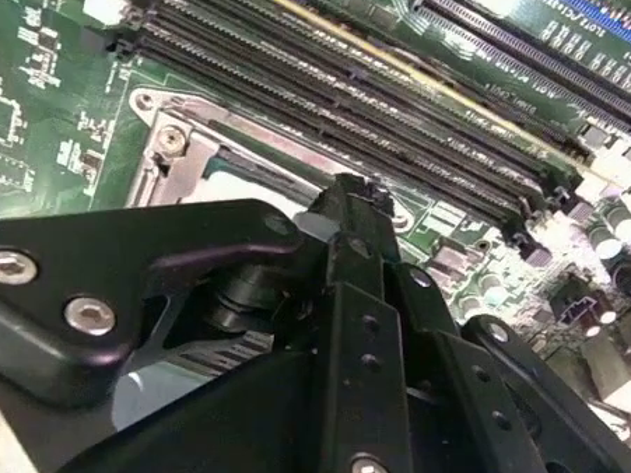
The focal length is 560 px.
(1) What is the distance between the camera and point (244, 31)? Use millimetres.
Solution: about 159 millimetres
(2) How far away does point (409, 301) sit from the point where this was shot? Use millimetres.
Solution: about 113 millimetres
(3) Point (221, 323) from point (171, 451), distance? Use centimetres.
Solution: about 4 centimetres
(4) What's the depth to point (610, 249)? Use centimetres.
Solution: about 19 centimetres
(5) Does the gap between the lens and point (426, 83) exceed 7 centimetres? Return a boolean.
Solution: true
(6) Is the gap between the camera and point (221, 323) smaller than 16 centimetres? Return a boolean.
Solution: true
